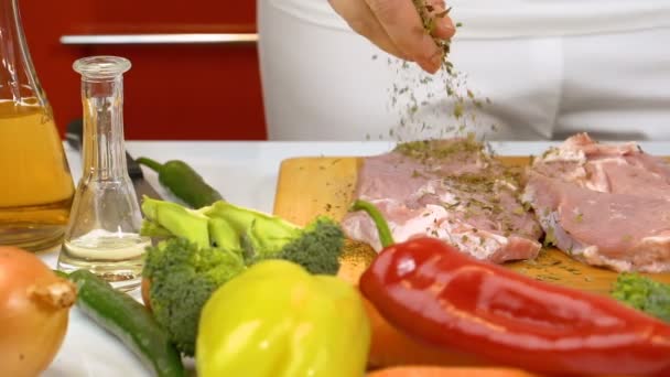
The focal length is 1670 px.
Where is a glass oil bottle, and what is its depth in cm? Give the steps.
Position in the image: (105, 184)
Endpoints: (103, 56), (114, 286)
Size in the image = √((114 - 103)² + (286 - 56)²) = 230 px
Actual size ≈ 15.6 cm
Distance from the camera = focal length · actual size / size in the image = 1670 · 15.6 / 230 = 113.3 cm
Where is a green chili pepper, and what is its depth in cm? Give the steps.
Position in the image: (183, 182)
Endpoints: (139, 158), (215, 201)
Size in the image = √((215 - 139)² + (201 - 158)²) = 87 px
Actual size ≈ 7.0 cm
Distance from the camera = focal length · actual size / size in the image = 1670 · 7.0 / 87 = 134.4 cm
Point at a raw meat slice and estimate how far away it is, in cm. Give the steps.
Position in the image: (447, 201)
Endpoints: (359, 179), (538, 225)
Size in the image = √((538 - 359)² + (225 - 179)²) = 185 px
Actual size ≈ 14.7 cm
Distance from the camera = focal length · actual size / size in the image = 1670 · 14.7 / 185 = 132.7 cm
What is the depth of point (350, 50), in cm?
162.9
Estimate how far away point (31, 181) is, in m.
1.189
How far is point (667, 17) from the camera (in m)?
1.576
